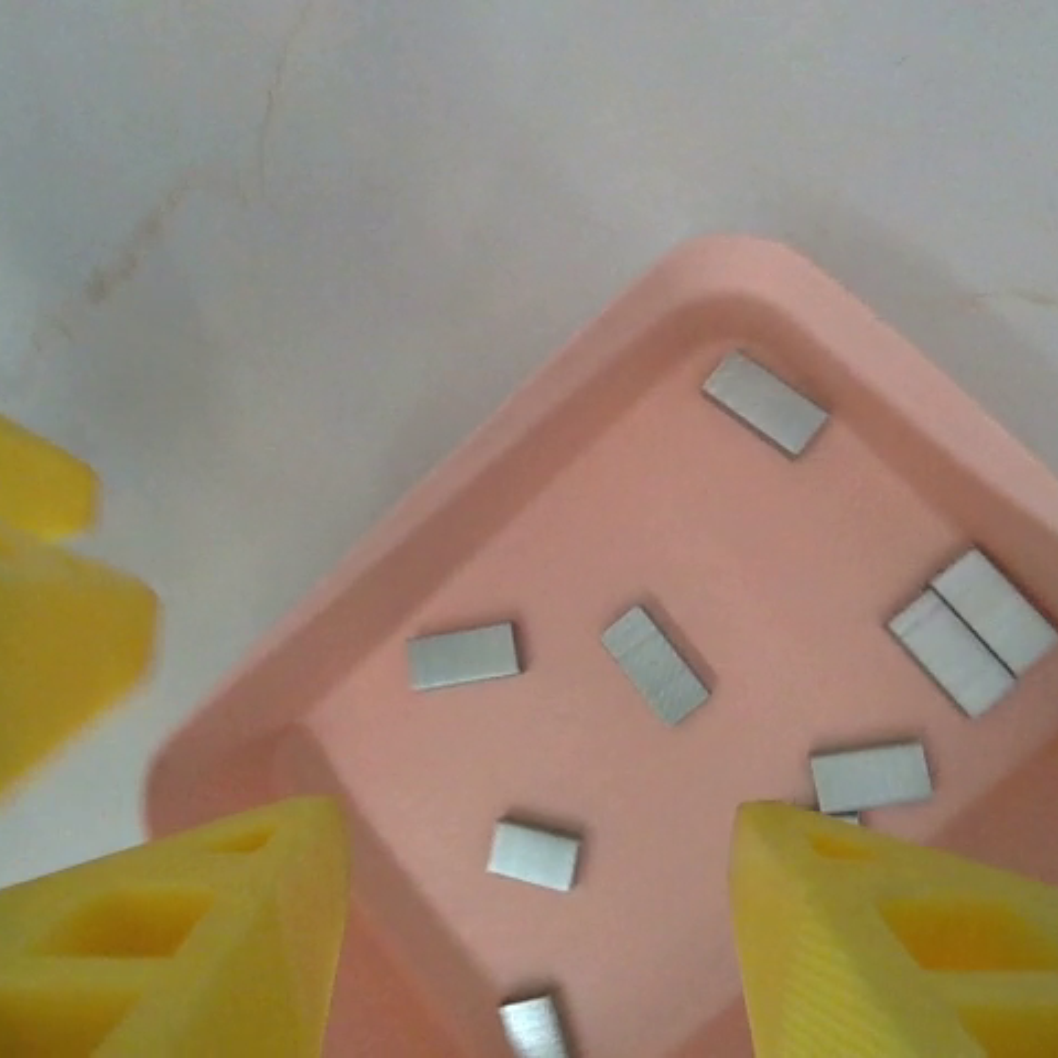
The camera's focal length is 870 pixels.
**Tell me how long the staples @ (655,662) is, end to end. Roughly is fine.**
3 cm

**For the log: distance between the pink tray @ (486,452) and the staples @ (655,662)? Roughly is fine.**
6 cm

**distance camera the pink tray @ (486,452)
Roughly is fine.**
18 cm

